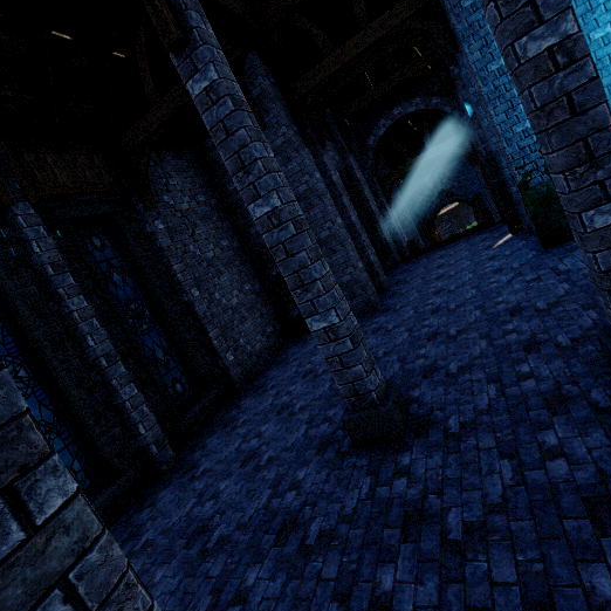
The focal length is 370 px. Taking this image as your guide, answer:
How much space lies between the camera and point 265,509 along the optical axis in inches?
192

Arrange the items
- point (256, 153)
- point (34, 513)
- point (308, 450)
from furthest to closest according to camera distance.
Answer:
1. point (308, 450)
2. point (256, 153)
3. point (34, 513)

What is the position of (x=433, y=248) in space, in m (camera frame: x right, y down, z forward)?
(5.37, -2.43, 16.23)

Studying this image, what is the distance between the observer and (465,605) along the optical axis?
2.83m

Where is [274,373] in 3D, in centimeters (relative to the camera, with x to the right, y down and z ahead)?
(-87, 185, 1020)

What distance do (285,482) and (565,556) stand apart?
3.28m

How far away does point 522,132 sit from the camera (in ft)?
29.2

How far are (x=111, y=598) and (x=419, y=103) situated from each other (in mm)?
19455

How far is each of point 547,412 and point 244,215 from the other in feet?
33.1

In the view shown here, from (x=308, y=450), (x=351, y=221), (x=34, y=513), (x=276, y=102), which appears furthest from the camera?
(x=351, y=221)

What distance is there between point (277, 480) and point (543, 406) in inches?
137

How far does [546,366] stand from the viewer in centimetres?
509

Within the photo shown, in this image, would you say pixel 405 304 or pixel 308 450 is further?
pixel 405 304

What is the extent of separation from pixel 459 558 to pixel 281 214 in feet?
12.5

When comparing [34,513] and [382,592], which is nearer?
[34,513]

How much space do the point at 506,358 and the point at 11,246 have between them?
331 inches

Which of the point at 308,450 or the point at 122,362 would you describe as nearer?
the point at 308,450

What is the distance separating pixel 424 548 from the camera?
3.40 meters

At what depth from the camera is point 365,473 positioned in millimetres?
4676

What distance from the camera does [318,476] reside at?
502 centimetres

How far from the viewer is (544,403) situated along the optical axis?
14.6 feet

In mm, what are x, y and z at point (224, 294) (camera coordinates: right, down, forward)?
(-2391, -341, 10757)

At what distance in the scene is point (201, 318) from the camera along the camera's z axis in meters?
9.51
